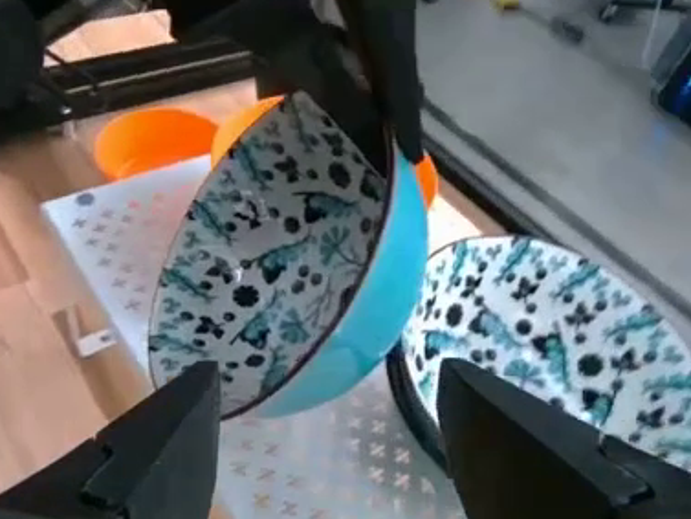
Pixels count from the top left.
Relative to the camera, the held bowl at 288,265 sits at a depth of 23.3 cm.
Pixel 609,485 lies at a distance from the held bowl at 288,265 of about 17.8 cm.
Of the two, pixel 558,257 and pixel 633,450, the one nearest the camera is pixel 633,450.
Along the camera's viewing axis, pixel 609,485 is 6.3 cm out.
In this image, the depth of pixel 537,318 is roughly 26.3 cm.
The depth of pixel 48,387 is 38.3 cm.
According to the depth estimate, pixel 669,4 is 332.4 cm from the camera.
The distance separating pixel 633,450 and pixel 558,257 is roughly 19.5 cm.
